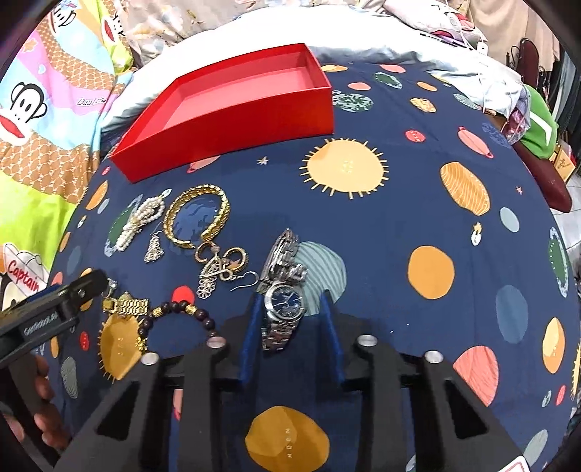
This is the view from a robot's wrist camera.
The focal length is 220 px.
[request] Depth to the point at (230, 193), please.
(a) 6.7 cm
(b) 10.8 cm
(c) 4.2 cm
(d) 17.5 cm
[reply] d
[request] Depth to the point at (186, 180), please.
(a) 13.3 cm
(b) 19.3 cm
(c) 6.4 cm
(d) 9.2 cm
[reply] b
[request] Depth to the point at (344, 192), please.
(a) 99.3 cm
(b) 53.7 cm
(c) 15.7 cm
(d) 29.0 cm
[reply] c
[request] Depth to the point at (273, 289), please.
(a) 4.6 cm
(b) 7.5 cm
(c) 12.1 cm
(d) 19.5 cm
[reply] c
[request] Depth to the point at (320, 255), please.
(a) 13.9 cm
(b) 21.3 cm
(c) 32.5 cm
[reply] a
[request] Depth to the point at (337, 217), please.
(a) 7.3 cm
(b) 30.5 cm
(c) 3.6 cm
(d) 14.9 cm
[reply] d
